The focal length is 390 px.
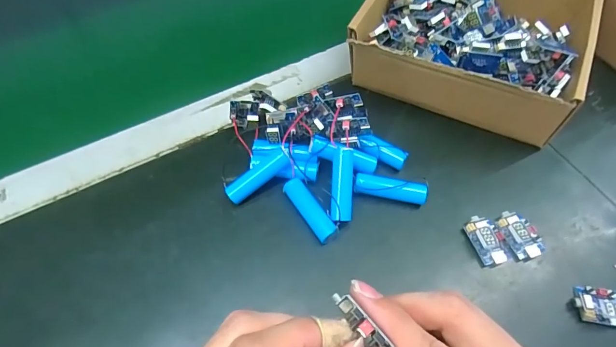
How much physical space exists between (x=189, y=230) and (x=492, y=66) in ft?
0.815

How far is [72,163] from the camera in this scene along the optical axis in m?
0.301

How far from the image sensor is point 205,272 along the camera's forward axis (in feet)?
0.832

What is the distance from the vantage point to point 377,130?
317 millimetres

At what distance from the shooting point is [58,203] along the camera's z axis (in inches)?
11.31

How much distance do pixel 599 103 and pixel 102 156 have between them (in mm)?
407

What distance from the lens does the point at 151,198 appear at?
28.6cm

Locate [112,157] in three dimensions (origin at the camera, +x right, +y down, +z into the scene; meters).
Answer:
(-0.154, -0.013, 0.306)

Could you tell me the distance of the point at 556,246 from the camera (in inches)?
10.18

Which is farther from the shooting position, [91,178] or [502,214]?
[91,178]

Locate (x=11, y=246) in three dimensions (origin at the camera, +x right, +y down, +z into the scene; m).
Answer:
(-0.202, 0.050, 0.264)

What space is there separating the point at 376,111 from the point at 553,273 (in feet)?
0.563

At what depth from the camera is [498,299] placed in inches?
9.59

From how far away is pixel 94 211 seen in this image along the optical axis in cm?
28.3

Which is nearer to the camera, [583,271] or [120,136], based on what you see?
[583,271]

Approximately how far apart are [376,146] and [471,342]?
0.517 feet

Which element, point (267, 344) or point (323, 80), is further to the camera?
point (323, 80)

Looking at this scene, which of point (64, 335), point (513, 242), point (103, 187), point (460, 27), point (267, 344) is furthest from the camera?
point (460, 27)

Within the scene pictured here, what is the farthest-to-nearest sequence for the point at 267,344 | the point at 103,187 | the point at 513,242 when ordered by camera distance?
1. the point at 103,187
2. the point at 513,242
3. the point at 267,344

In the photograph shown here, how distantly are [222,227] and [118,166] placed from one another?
104 mm

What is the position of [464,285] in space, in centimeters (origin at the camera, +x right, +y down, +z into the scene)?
(10.0, 7.2, 24.8)

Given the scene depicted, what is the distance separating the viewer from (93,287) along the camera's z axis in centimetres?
24.6

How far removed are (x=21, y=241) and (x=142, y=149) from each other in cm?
10.2
